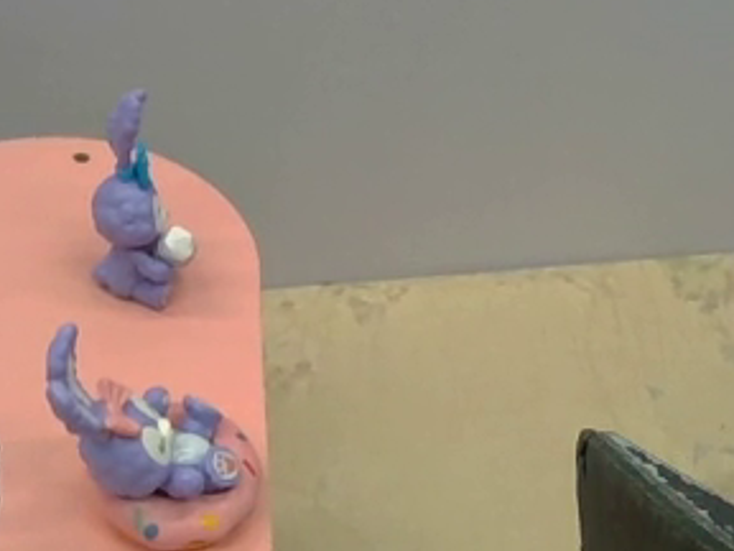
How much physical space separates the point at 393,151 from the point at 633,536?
0.789 metres

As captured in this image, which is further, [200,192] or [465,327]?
[465,327]

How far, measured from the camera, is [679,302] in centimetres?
103.2

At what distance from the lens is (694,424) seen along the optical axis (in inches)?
35.77

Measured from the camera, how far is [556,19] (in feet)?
2.763

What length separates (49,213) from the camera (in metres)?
0.465

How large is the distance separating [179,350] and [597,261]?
28.37 inches

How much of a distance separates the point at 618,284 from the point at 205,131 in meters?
0.466

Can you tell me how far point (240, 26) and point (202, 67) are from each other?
0.047 meters

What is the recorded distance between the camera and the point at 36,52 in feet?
2.456

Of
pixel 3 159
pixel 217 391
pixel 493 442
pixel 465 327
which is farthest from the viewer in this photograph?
pixel 465 327

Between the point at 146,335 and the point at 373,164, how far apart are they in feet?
1.659

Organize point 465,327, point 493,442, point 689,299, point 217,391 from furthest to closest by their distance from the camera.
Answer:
point 689,299, point 465,327, point 493,442, point 217,391

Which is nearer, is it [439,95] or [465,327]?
[439,95]

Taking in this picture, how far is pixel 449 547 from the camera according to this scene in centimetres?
78.3

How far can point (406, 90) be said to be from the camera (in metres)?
0.854

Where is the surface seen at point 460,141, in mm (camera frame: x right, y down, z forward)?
(84, -121, 906)

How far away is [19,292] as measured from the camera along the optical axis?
42.5 centimetres

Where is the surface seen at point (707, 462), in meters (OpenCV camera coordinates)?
(0.299, 0.165, 0.879)

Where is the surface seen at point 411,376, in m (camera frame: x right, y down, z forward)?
(0.040, 0.092, 0.912)

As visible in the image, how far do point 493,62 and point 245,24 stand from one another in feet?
0.718

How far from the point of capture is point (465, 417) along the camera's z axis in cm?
88.3
